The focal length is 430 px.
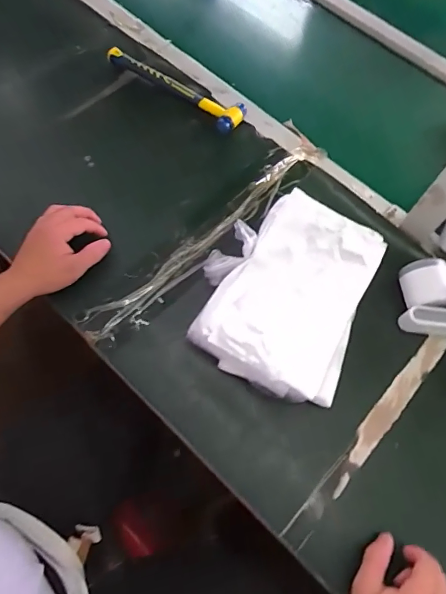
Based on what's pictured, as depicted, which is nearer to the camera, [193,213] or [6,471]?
[193,213]

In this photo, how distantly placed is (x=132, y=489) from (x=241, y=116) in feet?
2.10

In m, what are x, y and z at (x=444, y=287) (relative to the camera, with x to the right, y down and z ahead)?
(0.270, -0.011, 0.523)

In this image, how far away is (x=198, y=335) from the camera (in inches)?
19.62

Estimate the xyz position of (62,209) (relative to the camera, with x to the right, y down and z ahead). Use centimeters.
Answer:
(-20.5, -11.2, 54.8)

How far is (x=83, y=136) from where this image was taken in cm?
73.9

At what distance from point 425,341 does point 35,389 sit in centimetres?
62.5

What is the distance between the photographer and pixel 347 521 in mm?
467

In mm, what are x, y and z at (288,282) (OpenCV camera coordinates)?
(77, -17, 501)

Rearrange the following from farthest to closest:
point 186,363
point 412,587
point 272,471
point 186,363 → point 272,471 → point 412,587

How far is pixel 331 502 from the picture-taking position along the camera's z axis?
18.66 inches

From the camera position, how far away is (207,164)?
644 millimetres

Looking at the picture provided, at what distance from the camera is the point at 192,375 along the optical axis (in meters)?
0.54

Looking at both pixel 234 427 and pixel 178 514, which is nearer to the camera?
pixel 234 427

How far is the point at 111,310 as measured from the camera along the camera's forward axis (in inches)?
21.34

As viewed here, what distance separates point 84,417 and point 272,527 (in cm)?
42.0

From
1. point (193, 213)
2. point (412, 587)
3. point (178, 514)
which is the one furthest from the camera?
point (178, 514)

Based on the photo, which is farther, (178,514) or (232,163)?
(178,514)

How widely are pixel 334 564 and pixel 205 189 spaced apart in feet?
1.63

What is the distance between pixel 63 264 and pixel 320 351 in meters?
0.32

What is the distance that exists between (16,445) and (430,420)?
66.0 cm

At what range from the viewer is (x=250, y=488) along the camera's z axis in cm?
48.3

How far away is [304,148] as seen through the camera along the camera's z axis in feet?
2.19
